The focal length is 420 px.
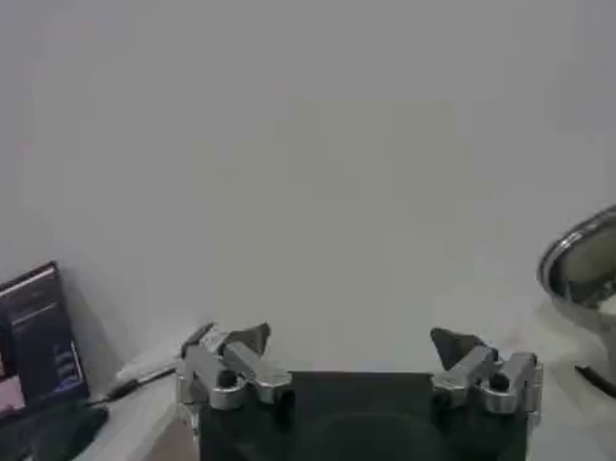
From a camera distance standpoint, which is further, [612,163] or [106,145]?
[106,145]

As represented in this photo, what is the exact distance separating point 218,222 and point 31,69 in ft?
1.431

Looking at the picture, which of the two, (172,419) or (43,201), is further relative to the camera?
(43,201)

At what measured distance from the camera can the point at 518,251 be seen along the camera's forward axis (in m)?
0.650

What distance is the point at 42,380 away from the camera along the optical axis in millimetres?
788

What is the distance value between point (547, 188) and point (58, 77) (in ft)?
2.814

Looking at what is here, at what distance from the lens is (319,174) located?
700 millimetres

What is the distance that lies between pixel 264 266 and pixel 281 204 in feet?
0.376

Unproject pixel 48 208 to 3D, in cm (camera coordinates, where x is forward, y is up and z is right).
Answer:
(80.9, 4.1, -48.7)

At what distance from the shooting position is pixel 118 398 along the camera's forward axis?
2.205 ft

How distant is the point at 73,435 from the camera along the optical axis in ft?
1.751

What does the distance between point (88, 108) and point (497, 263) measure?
0.762 meters

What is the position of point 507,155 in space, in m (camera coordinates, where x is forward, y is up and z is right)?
(0.626, 0.116, 0.311)

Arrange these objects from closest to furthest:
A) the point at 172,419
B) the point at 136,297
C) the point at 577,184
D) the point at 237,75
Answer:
1. the point at 172,419
2. the point at 577,184
3. the point at 237,75
4. the point at 136,297

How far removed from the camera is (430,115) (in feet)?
2.121

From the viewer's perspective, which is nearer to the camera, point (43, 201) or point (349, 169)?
point (349, 169)

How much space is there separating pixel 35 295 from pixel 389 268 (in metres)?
0.668

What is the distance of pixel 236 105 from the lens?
711mm

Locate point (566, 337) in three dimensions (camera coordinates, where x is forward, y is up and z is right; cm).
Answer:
(29.5, -8.0, 19.3)

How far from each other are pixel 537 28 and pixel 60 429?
2.800 ft

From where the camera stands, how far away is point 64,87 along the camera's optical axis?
76.9 centimetres

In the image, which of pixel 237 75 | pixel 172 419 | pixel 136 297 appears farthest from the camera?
pixel 136 297

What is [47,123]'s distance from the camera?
30.99 inches
